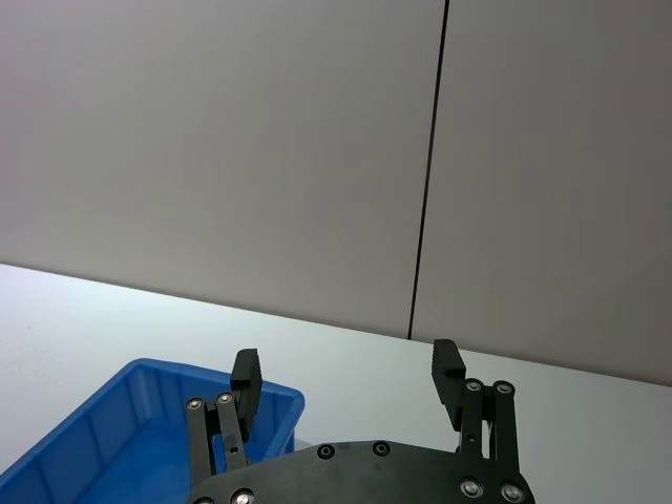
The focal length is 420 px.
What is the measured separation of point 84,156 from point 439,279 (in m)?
0.553

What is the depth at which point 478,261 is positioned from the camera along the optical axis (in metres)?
0.511

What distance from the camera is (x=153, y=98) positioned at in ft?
1.814

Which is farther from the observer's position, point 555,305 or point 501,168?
point 555,305

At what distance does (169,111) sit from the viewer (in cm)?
55.4

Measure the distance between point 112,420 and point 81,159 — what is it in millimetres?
432

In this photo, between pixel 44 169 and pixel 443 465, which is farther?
pixel 44 169

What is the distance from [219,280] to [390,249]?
272mm

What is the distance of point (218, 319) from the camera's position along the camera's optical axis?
0.607m

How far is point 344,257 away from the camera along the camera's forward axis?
563 mm

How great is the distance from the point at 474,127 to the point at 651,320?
307 millimetres

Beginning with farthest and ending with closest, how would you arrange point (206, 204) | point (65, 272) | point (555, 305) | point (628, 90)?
point (65, 272), point (206, 204), point (555, 305), point (628, 90)

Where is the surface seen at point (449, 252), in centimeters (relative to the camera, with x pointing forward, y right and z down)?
(51.7, 14.5, 0.0)

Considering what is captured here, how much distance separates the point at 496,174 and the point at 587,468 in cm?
30.7

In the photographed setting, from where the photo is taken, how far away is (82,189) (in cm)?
64.9

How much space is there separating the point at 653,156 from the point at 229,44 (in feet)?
1.589

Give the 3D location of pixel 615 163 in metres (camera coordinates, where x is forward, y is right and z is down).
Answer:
(0.429, 0.295, -0.094)

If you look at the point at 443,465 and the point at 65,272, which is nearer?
the point at 443,465

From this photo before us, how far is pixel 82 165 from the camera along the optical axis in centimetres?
63.1

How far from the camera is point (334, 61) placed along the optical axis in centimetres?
47.1

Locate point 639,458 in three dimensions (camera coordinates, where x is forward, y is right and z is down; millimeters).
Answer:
(396, 295, 199)

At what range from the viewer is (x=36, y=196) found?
2.242 ft

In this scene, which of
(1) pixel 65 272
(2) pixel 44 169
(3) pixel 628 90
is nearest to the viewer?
(3) pixel 628 90
